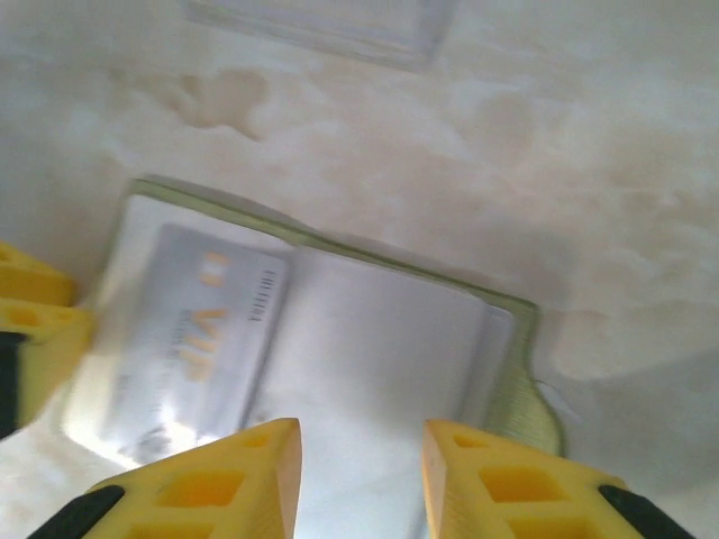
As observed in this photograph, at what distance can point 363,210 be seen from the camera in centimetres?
15.7

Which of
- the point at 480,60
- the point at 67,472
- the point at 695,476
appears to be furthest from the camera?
the point at 67,472

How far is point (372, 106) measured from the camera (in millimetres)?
159

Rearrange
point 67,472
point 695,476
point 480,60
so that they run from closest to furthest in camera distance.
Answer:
point 695,476
point 480,60
point 67,472

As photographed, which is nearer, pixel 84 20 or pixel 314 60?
pixel 314 60

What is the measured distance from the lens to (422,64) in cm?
15.5

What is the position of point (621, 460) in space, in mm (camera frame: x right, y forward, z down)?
(80, 133, 57)

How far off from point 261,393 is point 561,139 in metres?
0.130

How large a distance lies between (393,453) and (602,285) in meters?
0.084

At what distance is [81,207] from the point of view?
184mm

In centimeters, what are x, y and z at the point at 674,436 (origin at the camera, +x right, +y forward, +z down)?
(9.4, 13.0, 4.8)

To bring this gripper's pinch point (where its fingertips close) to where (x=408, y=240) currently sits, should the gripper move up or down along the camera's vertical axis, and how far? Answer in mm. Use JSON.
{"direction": "up", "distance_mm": 47}

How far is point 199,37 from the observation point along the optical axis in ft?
0.580

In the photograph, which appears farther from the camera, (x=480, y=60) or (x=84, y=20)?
(x=84, y=20)

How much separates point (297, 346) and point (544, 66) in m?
0.125

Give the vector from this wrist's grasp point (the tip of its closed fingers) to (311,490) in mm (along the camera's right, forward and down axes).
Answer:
(-17, 53, 37)

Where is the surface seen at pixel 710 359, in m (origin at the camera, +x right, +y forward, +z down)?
(0.104, 0.130, 0.025)

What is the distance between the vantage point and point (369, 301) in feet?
0.491

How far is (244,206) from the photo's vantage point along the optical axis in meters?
0.167

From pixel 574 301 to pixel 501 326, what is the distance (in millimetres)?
24

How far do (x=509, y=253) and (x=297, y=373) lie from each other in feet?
0.265

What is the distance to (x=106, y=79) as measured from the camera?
18.6 cm

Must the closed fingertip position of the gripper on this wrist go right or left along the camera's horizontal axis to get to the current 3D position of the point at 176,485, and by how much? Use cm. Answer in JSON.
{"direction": "left", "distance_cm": 2.9}

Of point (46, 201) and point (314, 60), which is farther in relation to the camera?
point (46, 201)

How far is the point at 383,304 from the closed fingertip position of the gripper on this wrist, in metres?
0.061

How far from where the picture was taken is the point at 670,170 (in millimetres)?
135

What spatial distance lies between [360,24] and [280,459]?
0.495ft
